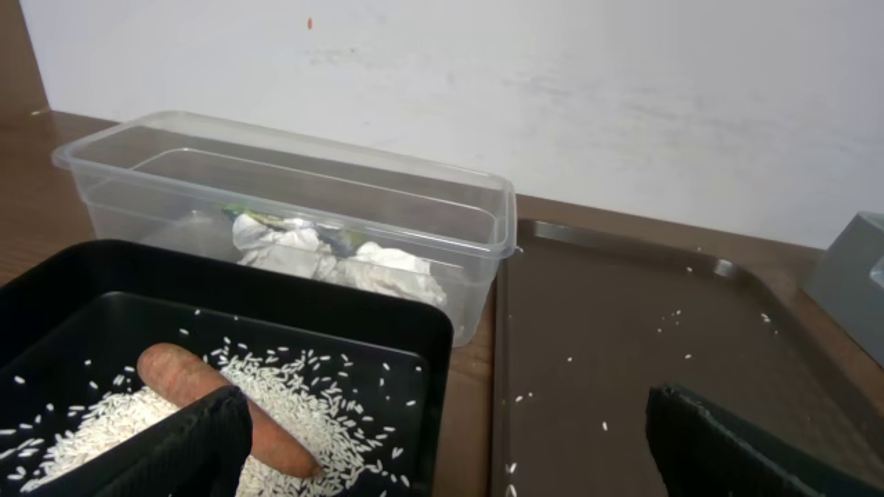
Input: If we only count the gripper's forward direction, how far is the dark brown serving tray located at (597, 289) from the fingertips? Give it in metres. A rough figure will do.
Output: 0.31 metres
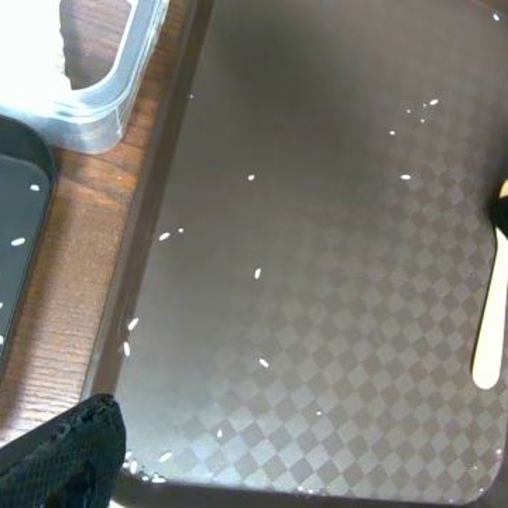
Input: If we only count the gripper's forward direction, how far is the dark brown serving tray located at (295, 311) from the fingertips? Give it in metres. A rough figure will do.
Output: 0.18 metres
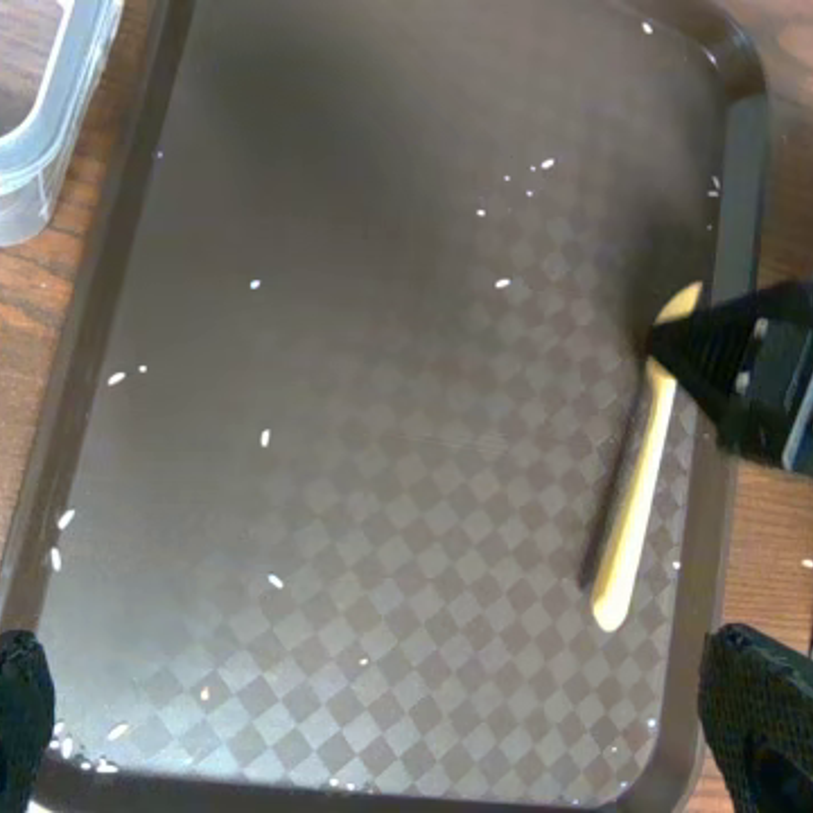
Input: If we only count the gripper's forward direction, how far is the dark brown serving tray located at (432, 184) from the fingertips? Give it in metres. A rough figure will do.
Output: 0.26 metres
